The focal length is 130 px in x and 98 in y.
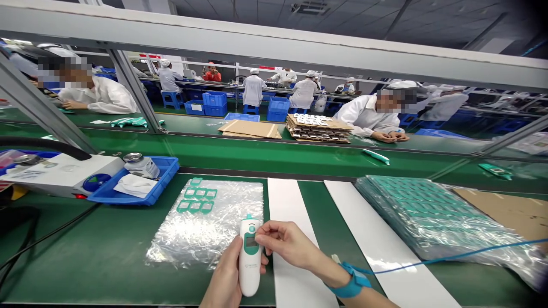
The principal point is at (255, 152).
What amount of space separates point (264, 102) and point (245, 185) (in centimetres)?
351.0

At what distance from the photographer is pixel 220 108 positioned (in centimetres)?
313.0

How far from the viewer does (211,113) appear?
10.402 ft

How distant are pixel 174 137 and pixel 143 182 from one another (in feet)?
1.535

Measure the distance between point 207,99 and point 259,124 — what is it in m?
2.336

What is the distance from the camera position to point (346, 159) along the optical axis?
122.0cm

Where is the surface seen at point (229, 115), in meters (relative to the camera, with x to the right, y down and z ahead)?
(-0.344, -0.652, 1.784)

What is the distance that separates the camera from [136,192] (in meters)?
0.386

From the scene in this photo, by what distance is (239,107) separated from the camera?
12.704ft

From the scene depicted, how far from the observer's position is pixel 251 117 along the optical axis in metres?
1.749

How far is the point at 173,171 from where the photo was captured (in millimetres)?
456

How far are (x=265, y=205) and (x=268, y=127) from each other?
2.273ft

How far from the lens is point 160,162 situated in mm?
468

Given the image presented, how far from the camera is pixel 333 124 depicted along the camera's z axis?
829 millimetres

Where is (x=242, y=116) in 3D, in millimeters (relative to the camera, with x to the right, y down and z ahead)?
(-178, -626, 1756)

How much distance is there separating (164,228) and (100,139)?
1363 mm

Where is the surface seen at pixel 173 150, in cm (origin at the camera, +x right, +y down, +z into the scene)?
(-53.0, -1.3, 86.2)
